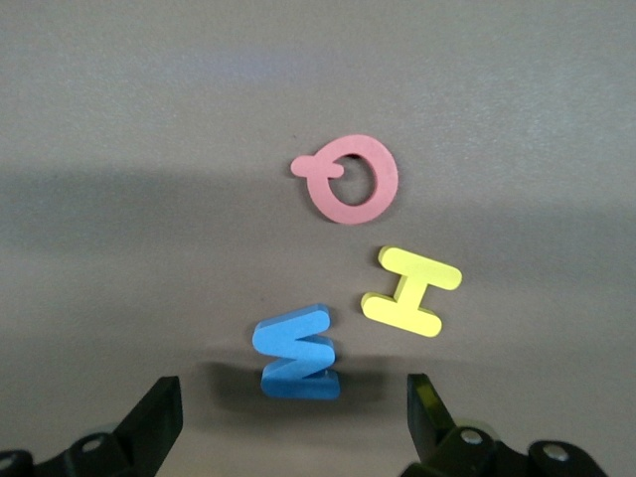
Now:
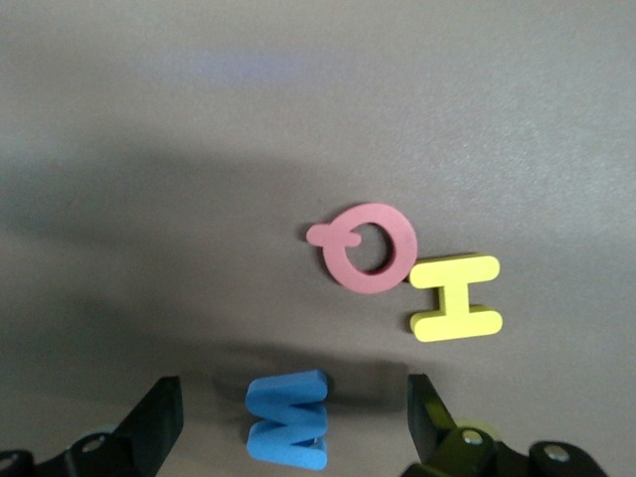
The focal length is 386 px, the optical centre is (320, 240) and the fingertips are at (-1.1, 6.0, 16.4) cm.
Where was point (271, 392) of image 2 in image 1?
[277, 330]
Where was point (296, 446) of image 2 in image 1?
[308, 380]
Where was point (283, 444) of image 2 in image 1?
[296, 379]
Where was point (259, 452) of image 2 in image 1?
[274, 390]
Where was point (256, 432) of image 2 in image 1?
[269, 371]
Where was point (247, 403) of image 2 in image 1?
[256, 346]
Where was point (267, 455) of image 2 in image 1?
[282, 391]
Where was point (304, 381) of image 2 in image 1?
[306, 314]
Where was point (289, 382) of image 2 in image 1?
[292, 318]
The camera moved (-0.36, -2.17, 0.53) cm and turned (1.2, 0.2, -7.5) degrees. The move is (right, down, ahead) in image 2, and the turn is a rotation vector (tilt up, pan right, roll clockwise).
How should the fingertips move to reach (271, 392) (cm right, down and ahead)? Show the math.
Same point in image 1: (277, 330)
Lens distortion: small
Corrected for the turn = (277, 330) rotated by (-1.2, -0.2, 7.5) degrees = (263, 332)
Disparity in y = 332 - 392 = -60 px
Pixels from centre = 332 - 240 = 92 px
Depth = (focal length * move down - pixels from centre * move ahead) / disparity = (386 * (-2.17) - 92 * 0.53) / (-60) = (-837.62 - 48.76) / (-60) = -886.38 / (-60) = 14.8 cm
Right of the camera = (x - centre x) * depth / focal length = (271 - 320) * 14.8 / 386 = -1.9 cm
Down from the camera = (y - centre y) * depth / focal length = (392 - 240) * 14.8 / 386 = 5.8 cm
From the fingertips = (right, down, depth) - fingertips = (-1.9, 5.8, 14.8) - (-1.1, 6.0, 16.4) = (-0.8, -0.2, -1.6) cm
Between the fingers? yes
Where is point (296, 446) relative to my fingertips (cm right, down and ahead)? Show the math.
Same point in image 1: (308, 380)
Lens distortion: small
Corrected for the turn = (308, 380) rotated by (-1.2, -0.2, 7.5) degrees = (288, 386)
Disparity in y = 386 - 446 = -60 px
Pixels from centre = 386 - 240 = 146 px
Depth = (focal length * move down - pixels from centre * move ahead) / disparity = (386 * (-2.17) - 146 * 0.53) / (-60) = (-837.62 - 77.38) / (-60) = -915 / (-60) = 15.2 cm
Right of the camera = (x - centre x) * depth / focal length = (296 - 320) * 15.2 / 386 = -0.9 cm
Down from the camera = (y - centre y) * depth / focal length = (446 - 240) * 15.2 / 386 = 8.1 cm
From the fingertips = (right, down, depth) - fingertips = (-0.9, 8.1, 15.2) - (-1.1, 6.0, 16.4) = (0.2, 2.1, -1.2) cm
Between the fingers? no
